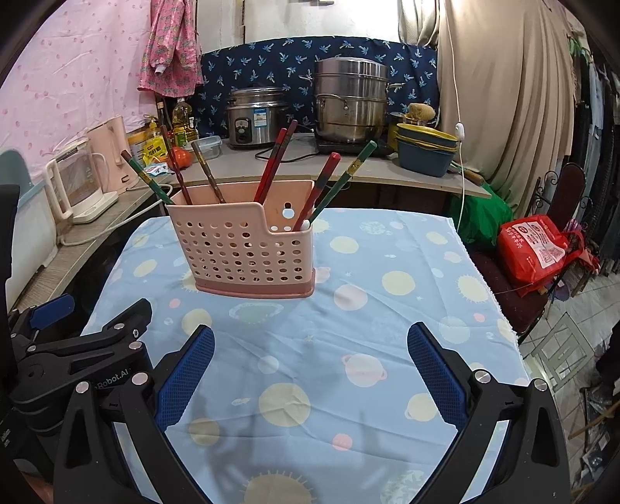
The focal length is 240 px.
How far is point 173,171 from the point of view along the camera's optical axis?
717 mm

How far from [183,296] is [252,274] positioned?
0.420 ft

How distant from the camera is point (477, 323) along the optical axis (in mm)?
281

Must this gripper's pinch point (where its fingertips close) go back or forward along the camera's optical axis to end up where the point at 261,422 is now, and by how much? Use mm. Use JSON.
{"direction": "forward", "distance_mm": 71}

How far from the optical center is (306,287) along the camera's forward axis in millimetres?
330

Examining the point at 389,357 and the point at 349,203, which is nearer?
the point at 389,357

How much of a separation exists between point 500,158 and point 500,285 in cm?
69.8

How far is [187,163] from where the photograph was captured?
0.740 m

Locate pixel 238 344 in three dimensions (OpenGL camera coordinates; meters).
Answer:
(-0.090, -0.103, -0.274)

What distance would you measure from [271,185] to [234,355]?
0.707 feet

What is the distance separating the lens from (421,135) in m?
0.608

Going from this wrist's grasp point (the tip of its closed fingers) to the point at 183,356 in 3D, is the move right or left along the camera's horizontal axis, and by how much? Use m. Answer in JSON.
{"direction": "left", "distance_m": 0.052}

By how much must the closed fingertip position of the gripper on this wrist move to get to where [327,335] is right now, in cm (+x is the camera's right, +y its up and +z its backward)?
(1.8, -5.5, -15.5)

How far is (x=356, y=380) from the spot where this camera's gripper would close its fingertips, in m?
0.150

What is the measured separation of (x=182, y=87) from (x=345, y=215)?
1081 mm

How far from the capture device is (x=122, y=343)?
88mm

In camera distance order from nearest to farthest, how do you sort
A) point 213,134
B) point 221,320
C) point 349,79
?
1. point 221,320
2. point 349,79
3. point 213,134

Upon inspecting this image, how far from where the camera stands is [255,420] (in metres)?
0.201

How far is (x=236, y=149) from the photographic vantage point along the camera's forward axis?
905 millimetres

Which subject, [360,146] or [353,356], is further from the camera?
[360,146]

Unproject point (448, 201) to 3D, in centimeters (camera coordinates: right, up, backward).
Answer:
(51.9, 22.8, -79.1)

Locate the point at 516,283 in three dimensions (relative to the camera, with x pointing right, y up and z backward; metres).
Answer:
(0.784, -0.088, -0.671)

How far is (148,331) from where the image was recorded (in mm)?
277

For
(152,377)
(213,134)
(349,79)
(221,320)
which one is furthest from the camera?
(213,134)

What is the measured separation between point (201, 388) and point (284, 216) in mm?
243

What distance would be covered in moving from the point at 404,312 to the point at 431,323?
0.042 meters

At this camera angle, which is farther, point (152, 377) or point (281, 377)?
point (281, 377)
